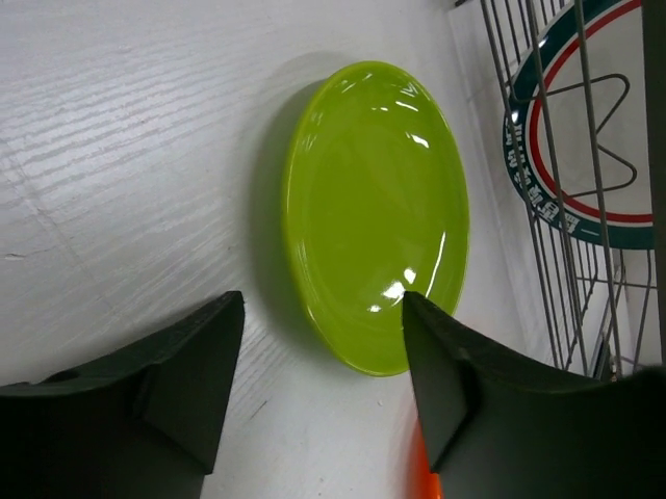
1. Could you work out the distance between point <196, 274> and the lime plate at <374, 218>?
99 millimeters
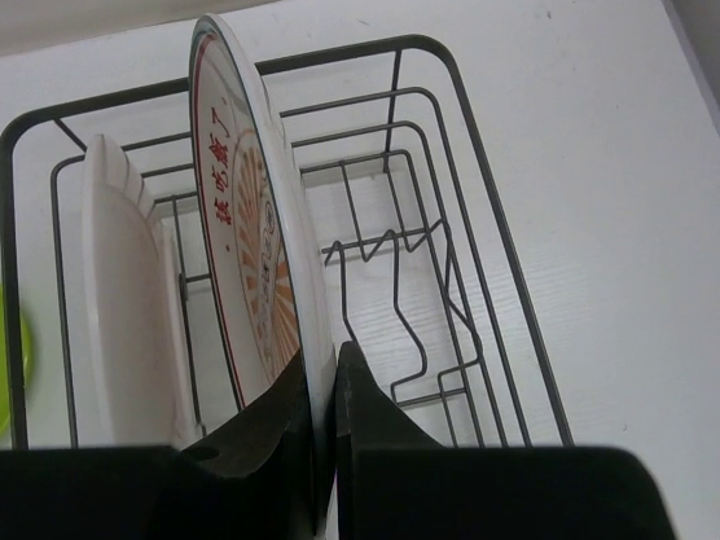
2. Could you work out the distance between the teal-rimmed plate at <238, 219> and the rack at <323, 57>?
124 millimeters
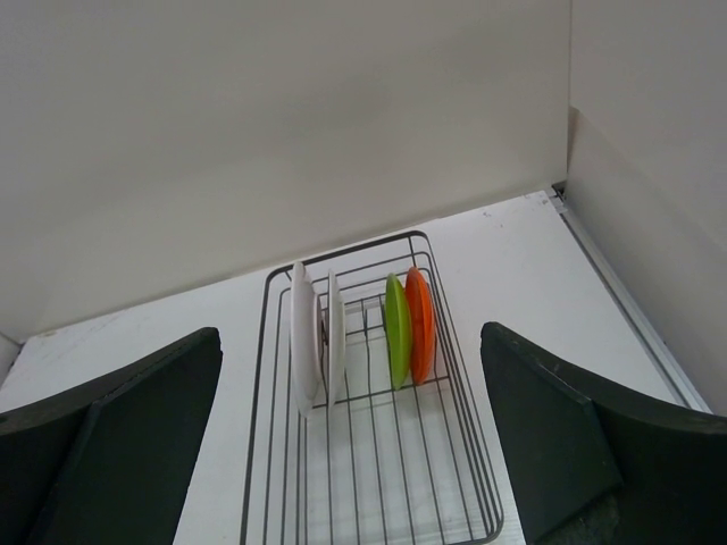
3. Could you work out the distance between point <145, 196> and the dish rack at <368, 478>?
566 millimeters
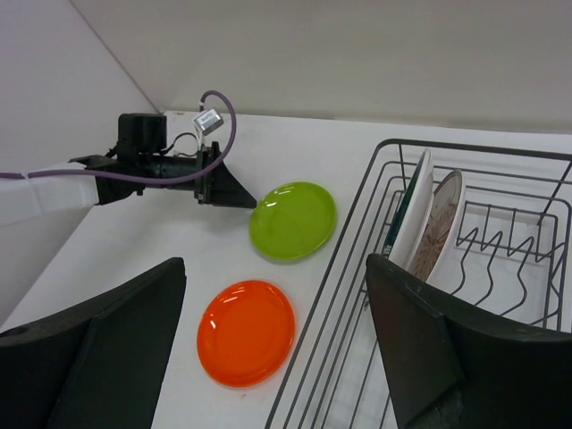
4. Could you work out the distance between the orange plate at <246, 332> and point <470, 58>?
507 millimeters
